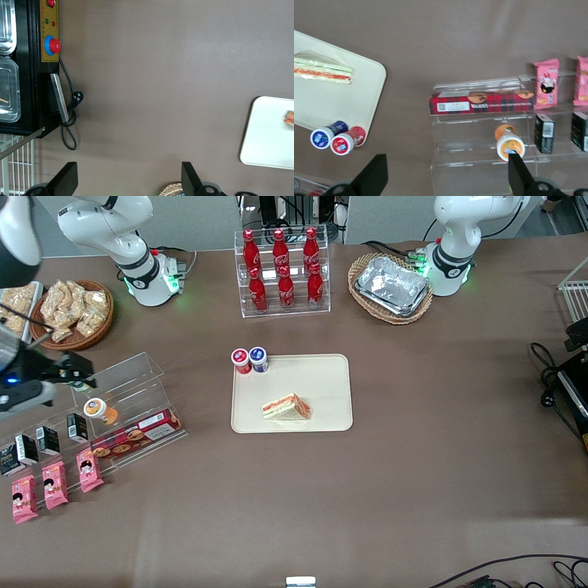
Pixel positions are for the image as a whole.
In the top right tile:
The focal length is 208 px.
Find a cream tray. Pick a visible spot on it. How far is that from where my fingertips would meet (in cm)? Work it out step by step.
Where the fingertips would meet: at (449, 155), depth ≈ 15.5 cm
Cream tray: at (310, 103), depth ≈ 61.5 cm
Forward = object depth − fingertip depth = 61.5 − 15.5 = 46.0 cm
Right of the fingertips ≈ -44.7 cm
Down from the fingertips ≈ 0.3 cm
Total distance = √(forward² + right² + down²) = √(46.0² + (-44.7)² + 0.3²) = 64.1 cm
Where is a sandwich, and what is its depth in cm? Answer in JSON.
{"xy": [319, 68], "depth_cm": 53.3}
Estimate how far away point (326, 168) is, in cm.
63.9
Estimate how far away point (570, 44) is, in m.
0.548
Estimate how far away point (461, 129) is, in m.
0.590
